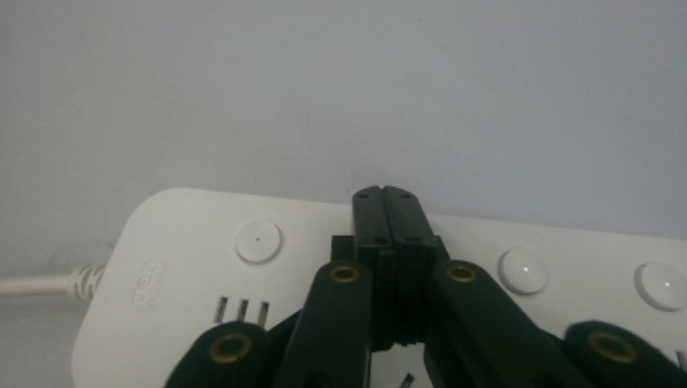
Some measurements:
<question>Which is closer: the white power strip at (x=185, y=268), the spot at (x=421, y=210)?
A. the spot at (x=421, y=210)
B. the white power strip at (x=185, y=268)</question>
<answer>A</answer>
<question>Which is closer: the spot at (x=99, y=211), the spot at (x=418, y=83)?
A. the spot at (x=99, y=211)
B. the spot at (x=418, y=83)</question>
<answer>A</answer>
<question>Which is closer: the spot at (x=648, y=41), the spot at (x=527, y=127)?
A. the spot at (x=527, y=127)
B. the spot at (x=648, y=41)</question>
<answer>A</answer>
<question>From the camera, how far is the spot at (x=574, y=262)?
A. 4 inches
B. 3 inches</question>
<answer>A</answer>
<question>How far is the spot at (x=67, y=276) from where the picture was taken?
A. 5 inches
B. 1 inch
C. 2 inches
D. 3 inches</question>
<answer>A</answer>
<question>How far would I have to move to get from the spot at (x=99, y=211) to the white power strip at (x=185, y=268) in a straight line?
A. 2 inches
B. 3 inches</question>
<answer>B</answer>
<question>Distance from the spot at (x=574, y=262) to the spot at (x=67, y=276)?
A. 11 inches
B. 18 inches
C. 6 inches</question>
<answer>C</answer>
